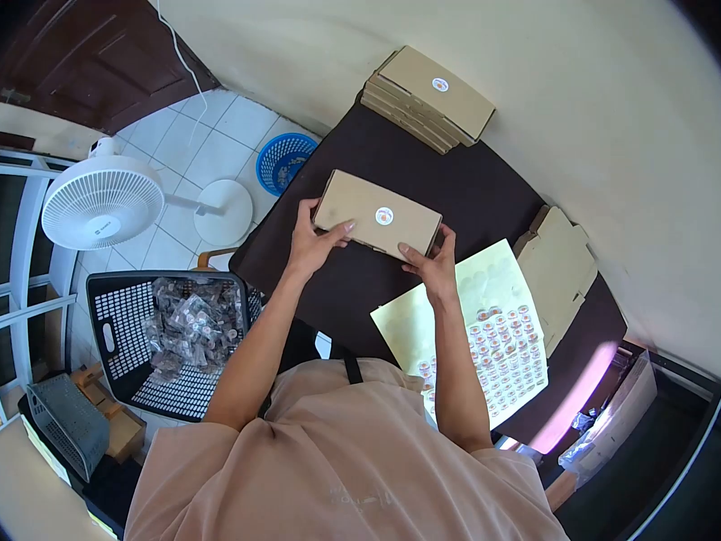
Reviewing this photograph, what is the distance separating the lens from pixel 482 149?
52.4 cm

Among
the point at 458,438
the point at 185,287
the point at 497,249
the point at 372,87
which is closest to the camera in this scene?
the point at 458,438

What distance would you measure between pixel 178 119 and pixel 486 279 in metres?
1.770

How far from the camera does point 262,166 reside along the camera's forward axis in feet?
3.477

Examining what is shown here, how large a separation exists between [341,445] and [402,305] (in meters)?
0.357

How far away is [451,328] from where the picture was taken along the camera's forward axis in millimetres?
407

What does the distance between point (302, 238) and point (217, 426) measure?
304 millimetres

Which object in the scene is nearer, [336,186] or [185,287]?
[336,186]

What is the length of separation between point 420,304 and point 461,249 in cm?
15.3

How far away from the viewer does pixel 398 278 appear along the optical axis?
55.9 cm

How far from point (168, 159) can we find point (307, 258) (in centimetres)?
146.6

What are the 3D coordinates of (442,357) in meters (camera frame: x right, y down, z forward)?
(0.130, 0.136, 0.410)

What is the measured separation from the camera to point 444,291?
418 mm

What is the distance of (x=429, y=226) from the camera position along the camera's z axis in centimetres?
47.4

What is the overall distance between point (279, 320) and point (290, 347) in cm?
68.9

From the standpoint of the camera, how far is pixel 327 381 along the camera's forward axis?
0.457 m

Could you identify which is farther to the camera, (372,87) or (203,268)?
(203,268)

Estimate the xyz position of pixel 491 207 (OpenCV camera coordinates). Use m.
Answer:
(0.289, -0.143, 0.557)

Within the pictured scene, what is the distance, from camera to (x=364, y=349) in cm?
56.7

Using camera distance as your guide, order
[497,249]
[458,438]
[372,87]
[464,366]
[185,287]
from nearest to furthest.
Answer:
[458,438], [464,366], [372,87], [497,249], [185,287]

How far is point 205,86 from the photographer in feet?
3.724

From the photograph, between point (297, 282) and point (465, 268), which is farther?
point (465, 268)

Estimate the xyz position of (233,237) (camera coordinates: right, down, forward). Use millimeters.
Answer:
(-643, -171, 1298)
